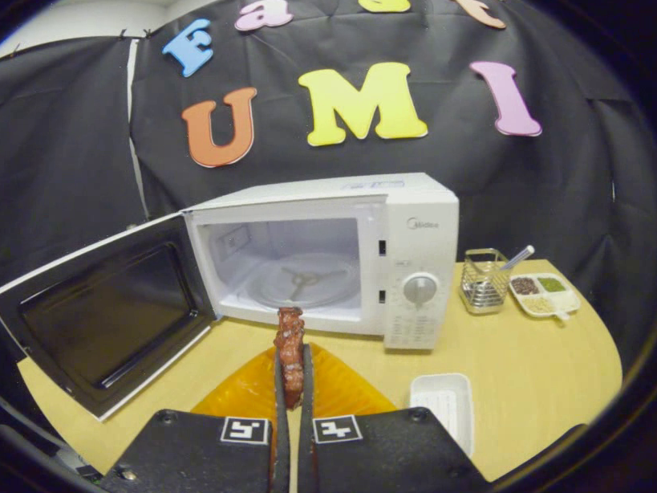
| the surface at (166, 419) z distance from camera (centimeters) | 5 |
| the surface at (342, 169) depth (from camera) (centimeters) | 72 |
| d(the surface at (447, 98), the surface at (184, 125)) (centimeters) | 84 |
